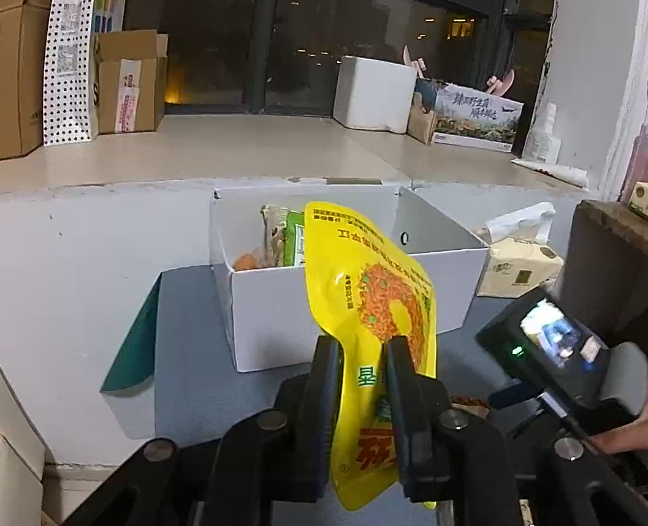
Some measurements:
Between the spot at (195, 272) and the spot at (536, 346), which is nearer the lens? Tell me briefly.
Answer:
The spot at (536, 346) is closest.
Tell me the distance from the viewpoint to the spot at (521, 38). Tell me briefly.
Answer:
Roughly 91.7 centimetres.
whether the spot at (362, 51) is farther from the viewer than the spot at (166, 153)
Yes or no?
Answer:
Yes
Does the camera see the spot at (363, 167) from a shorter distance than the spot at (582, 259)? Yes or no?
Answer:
Yes
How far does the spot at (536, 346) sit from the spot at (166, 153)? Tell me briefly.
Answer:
About 57.6 centimetres.
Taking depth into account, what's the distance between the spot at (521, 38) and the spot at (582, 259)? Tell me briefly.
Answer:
It comes to 72.0 centimetres.
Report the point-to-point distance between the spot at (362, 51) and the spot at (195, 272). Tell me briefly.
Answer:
~80.3 centimetres
